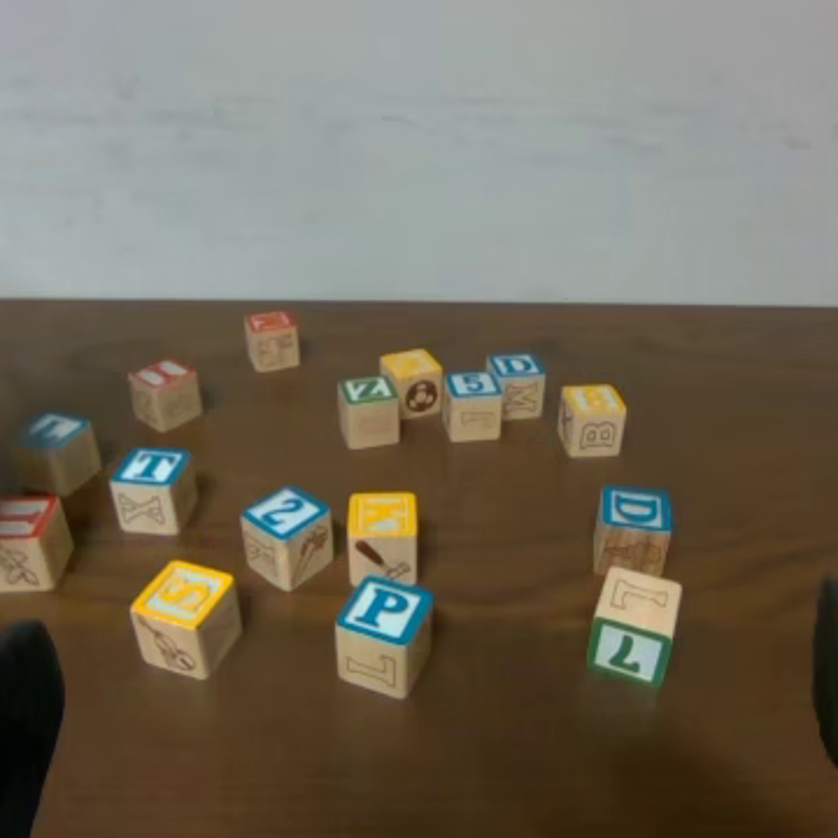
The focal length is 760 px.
Question: The yellow-faced cube at pixel (590, 415) — how wide is it in reality?
Answer: 3.7 cm

Question: What's the actual width across the patterned cube at pixel (285, 522)?
Answer: 4.4 cm

Question: What's the z-distance of the patterned cube at pixel (285, 522) from the camera?
Answer: 33.4 cm

Question: Depth estimate for the yellow-faced cube at pixel (590, 415), please.
Answer: 42.6 cm

